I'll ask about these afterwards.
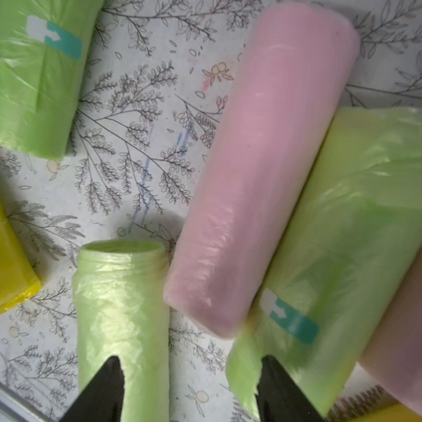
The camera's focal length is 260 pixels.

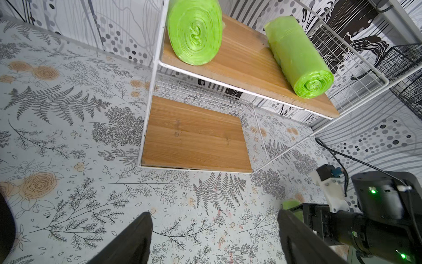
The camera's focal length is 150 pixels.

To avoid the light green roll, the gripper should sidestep left.
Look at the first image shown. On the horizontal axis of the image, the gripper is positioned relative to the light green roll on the right.
